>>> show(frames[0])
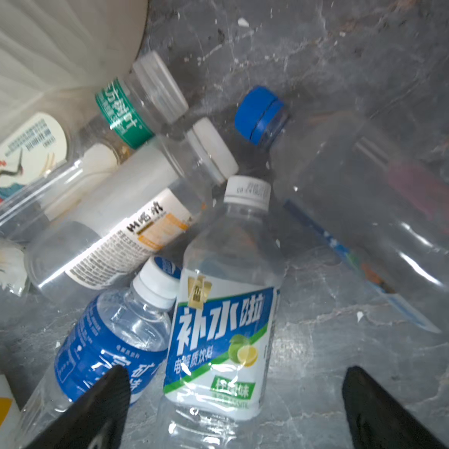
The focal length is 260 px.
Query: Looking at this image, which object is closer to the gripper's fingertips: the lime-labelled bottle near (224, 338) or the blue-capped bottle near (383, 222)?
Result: the lime-labelled bottle
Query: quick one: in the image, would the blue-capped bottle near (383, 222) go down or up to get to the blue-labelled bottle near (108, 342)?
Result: down
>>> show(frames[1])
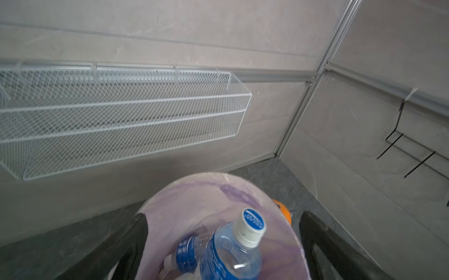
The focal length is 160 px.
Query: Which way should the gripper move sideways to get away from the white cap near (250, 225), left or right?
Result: left
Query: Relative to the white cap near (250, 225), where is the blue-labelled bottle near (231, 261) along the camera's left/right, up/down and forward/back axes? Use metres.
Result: 0.022 m left, 0.039 m down, 0.000 m back
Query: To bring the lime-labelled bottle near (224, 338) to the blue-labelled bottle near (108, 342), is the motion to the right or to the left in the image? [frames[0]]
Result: left
